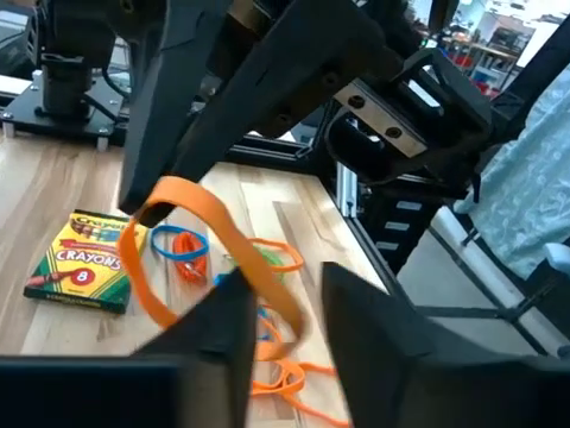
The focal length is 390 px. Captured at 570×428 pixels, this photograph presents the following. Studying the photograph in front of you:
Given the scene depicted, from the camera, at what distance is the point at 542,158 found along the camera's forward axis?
214.4 centimetres

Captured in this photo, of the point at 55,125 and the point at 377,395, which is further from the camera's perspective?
the point at 55,125

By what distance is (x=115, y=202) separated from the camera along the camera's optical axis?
0.390 meters

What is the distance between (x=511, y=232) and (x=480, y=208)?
0.286 meters

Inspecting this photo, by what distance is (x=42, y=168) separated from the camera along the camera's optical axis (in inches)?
15.72

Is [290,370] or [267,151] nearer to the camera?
[290,370]

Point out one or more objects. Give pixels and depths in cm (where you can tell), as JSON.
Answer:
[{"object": "orange rubber band", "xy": [219, 226]}, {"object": "crayon box", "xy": [81, 262], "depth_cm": 29.0}]

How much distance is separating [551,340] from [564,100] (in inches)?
48.08

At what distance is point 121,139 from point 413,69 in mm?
430

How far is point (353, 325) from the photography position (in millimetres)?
81

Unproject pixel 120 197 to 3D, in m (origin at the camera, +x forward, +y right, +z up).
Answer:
(0.083, -0.037, 0.004)

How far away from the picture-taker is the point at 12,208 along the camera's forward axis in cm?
33.3

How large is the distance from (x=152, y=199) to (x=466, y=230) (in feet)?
8.939

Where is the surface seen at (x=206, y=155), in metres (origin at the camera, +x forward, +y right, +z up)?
(0.090, -0.019, 0.014)

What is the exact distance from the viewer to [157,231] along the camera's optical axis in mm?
368

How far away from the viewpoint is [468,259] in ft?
7.794

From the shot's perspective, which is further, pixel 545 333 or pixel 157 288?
pixel 545 333

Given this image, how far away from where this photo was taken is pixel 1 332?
0.776ft
